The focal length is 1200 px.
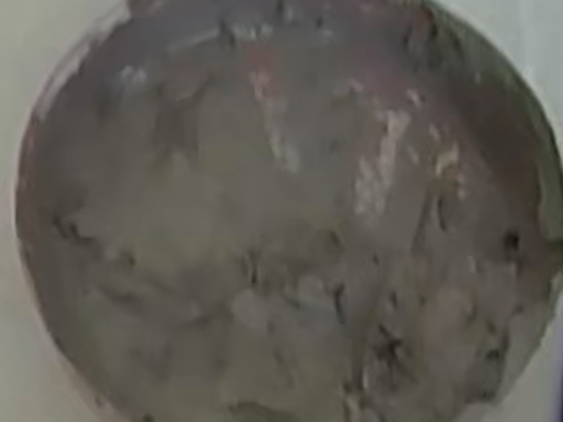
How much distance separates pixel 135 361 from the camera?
1.311 ft

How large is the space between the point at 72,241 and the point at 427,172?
127 mm

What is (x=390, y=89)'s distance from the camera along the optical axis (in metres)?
0.43

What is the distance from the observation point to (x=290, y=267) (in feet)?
1.35

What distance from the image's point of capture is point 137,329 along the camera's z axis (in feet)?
1.32

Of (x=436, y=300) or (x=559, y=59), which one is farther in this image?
(x=559, y=59)

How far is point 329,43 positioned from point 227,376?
0.414 feet

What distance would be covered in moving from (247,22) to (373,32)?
0.146ft

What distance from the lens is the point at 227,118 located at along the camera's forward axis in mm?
425

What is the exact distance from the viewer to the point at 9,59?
426 mm

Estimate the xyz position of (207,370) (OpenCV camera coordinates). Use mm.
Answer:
(-24, 53, 398)

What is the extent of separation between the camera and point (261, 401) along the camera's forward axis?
395mm

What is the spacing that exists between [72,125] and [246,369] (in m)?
0.10

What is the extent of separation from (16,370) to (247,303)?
0.08m

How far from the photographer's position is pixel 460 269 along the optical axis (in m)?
0.40

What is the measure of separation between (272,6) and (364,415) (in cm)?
14.5

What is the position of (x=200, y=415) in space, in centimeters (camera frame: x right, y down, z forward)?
(-2.7, 6.7, 39.4)

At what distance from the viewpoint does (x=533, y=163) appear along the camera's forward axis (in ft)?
1.36

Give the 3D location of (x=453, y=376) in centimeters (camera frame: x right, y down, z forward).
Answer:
(5.5, 5.4, 39.6)
